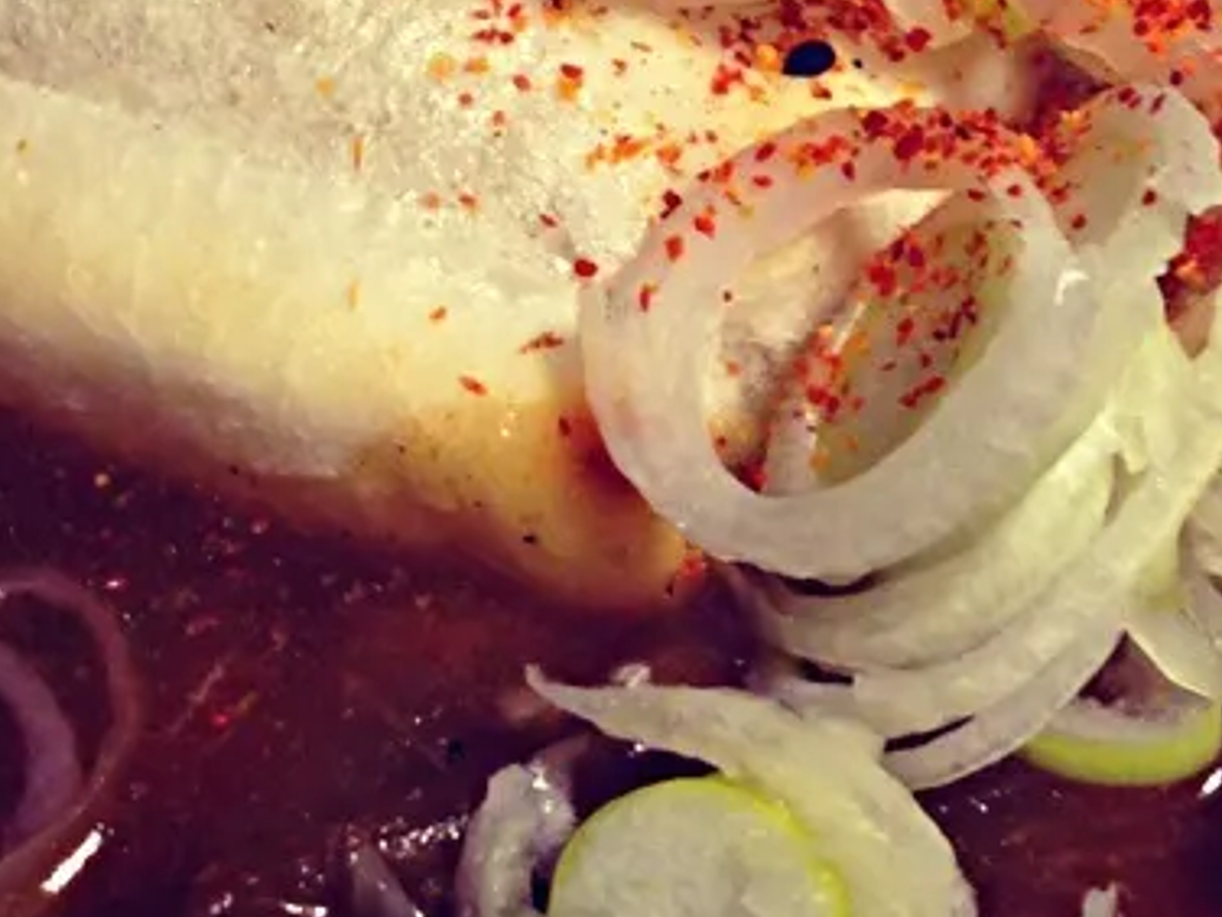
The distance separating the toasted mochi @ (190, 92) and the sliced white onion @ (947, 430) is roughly 0.046 m.
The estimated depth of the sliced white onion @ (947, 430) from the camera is 0.264 m.
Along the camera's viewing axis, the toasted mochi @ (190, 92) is 0.280 m out.
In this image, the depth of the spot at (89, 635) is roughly 0.271 m.
